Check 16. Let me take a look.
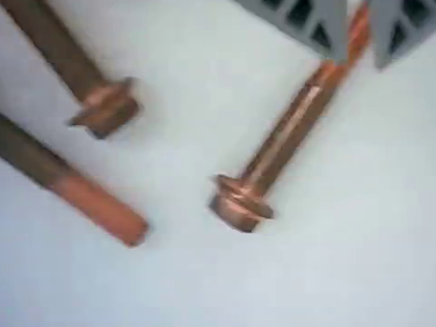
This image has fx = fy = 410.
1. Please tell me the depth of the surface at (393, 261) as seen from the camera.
about 0.232 m
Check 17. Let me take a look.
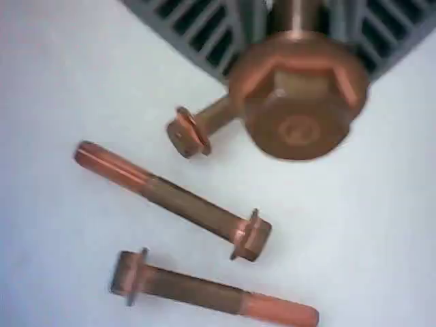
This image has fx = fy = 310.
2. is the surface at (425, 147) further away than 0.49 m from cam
no
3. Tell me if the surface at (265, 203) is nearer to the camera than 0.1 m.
no
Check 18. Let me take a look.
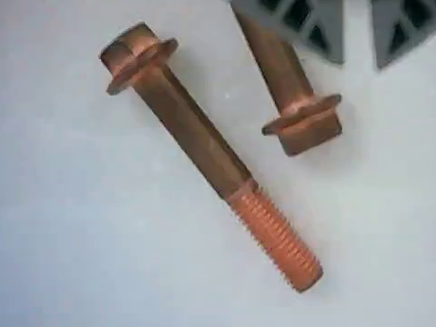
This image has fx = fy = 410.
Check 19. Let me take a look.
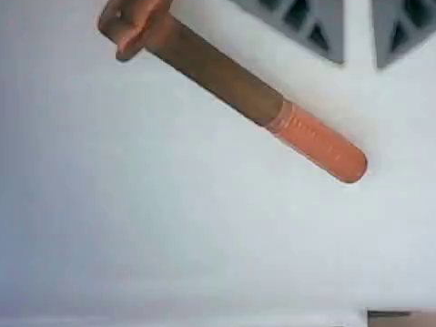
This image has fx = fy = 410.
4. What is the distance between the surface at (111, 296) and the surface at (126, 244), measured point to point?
about 0.023 m
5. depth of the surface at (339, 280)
about 0.186 m
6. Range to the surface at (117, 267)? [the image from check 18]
about 0.226 m
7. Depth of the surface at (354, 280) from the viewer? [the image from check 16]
about 0.234 m
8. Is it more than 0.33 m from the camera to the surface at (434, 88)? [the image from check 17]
no
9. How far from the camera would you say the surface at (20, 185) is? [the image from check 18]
about 0.229 m
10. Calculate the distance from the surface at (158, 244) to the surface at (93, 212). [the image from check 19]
about 0.032 m
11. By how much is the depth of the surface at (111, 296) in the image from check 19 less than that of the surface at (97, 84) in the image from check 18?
0.049 m
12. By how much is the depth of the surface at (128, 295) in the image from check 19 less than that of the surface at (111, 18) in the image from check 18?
0.052 m
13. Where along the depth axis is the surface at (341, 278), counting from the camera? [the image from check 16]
about 0.236 m
